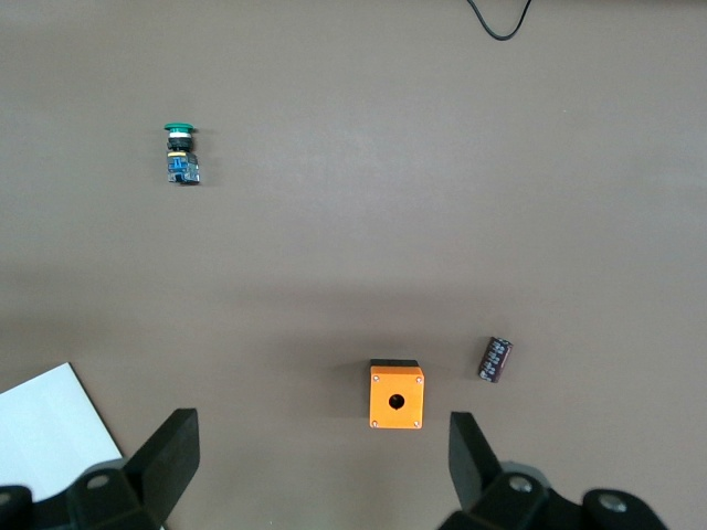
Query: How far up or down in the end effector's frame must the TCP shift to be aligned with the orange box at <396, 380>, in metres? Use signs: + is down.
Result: 0.145
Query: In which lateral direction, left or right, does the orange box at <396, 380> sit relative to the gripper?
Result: right
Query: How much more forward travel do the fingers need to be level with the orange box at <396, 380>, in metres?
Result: 0.408
